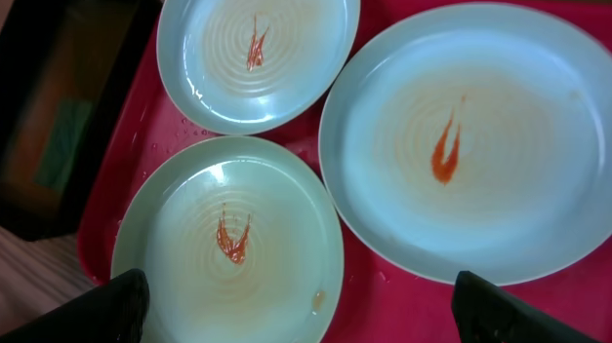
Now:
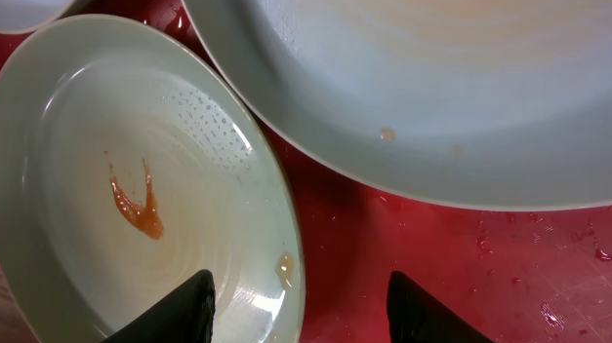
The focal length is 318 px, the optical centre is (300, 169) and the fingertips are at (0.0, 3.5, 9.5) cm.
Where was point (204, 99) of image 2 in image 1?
[305, 194]
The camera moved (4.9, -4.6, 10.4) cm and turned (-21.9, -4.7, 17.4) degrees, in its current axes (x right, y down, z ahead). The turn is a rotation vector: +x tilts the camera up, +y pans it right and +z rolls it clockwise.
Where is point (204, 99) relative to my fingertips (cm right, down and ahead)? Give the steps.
Match in image 1: (305, 194)
Lens distortion: small
Corrected for the turn = (305, 194) rotated by (21.9, 4.7, -17.4) degrees = (320, 64)
Shift in x = 320 - 204 = 116 px
Pixels from centre = 320 - 300 = 20 px
Depth = (focal length * move right - pixels from centre * move ahead) / shift = (318 * 4.9 - 20 * 10.4) / 116 = (1558.2 - 208) / 116 = 1350.2 / 116 = 11.6 cm
Right of the camera = (x - centre x) * depth / focal length = (204 - 300) * 11.6 / 318 = -3.5 cm
Down from the camera = (y - centre y) * depth / focal length = (99 - 169) * 11.6 / 318 = -2.6 cm
Offset = (right, down, depth) - fingertips = (-3.5, -2.6, 11.6) - (0.0, 3.5, 9.5) = (-3.5, -6.1, 2.1) cm
Between the fingers? no
